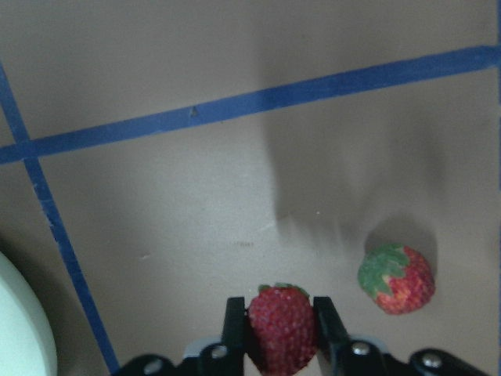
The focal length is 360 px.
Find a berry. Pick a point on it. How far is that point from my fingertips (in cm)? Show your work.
Where the fingertips would meet: pixel (279, 320), depth: about 16.0 cm
Berry: pixel (282, 323), depth: about 13.3 cm
Ahead = object depth - fingertip depth = 13.3 - 16.0 = -2.7 cm
Right of the fingertips: about -0.1 cm
Down from the fingertips: about -0.9 cm
Distance = sqrt(ahead^2 + right^2 + down^2) = sqrt((-2.7)^2 + (-0.1)^2 + (-0.9)^2) = 2.8 cm
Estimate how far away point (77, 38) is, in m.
0.172
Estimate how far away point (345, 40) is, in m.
0.153
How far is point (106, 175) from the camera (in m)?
0.195
